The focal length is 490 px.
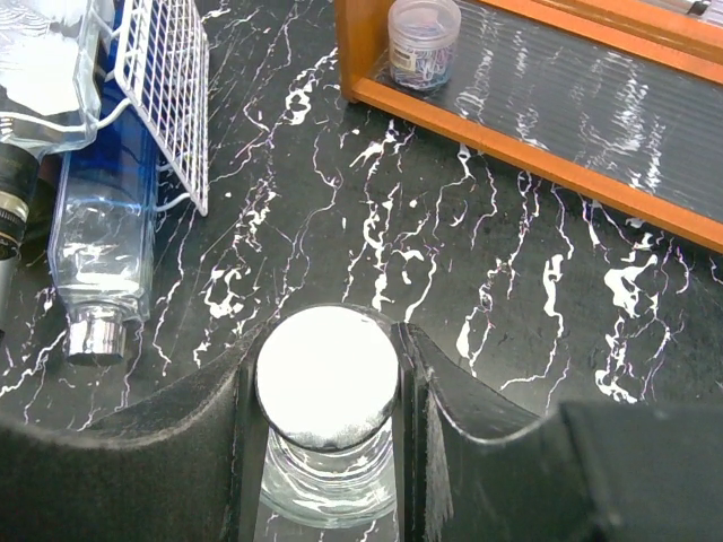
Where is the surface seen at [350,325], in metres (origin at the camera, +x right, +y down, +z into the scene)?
(-0.003, 0.014, 0.123)

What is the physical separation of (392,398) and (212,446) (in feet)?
0.163

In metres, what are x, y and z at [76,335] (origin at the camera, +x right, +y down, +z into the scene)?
(-0.178, 0.041, 0.304)

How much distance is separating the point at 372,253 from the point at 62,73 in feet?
0.757

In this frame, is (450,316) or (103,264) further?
(450,316)

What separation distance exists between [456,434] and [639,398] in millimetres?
331

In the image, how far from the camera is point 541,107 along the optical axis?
44.2 cm

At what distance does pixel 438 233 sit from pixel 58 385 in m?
0.305

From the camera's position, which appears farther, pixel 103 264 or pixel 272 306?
pixel 272 306

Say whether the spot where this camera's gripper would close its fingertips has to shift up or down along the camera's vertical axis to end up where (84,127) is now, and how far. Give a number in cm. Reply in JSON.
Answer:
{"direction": "up", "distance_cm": 10.3}

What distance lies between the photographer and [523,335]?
0.355 meters

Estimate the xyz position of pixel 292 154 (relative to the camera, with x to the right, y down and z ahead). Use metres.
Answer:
(-0.061, -0.102, 0.432)

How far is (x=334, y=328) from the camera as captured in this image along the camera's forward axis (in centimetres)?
12.2

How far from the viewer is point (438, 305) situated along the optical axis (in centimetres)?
36.7

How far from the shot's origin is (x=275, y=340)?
0.122m

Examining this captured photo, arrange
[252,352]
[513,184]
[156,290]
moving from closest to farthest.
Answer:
1. [252,352]
2. [156,290]
3. [513,184]

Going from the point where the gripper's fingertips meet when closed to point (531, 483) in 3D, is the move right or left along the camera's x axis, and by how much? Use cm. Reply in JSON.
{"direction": "right", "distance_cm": 2.4}

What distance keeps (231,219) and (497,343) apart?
9.14 inches

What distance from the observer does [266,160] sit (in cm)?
42.9

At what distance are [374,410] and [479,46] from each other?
45.4 centimetres

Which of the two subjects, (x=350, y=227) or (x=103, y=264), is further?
(x=350, y=227)

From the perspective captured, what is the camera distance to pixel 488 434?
63mm

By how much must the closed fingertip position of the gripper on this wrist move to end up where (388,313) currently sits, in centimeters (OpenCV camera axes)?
(2.7, 1.2, 21.6)

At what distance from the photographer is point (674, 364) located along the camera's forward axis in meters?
0.343

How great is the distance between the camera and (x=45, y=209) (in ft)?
1.207

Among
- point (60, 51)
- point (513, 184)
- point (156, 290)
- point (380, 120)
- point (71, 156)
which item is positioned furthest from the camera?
point (380, 120)

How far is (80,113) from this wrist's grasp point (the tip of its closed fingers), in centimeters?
22.8
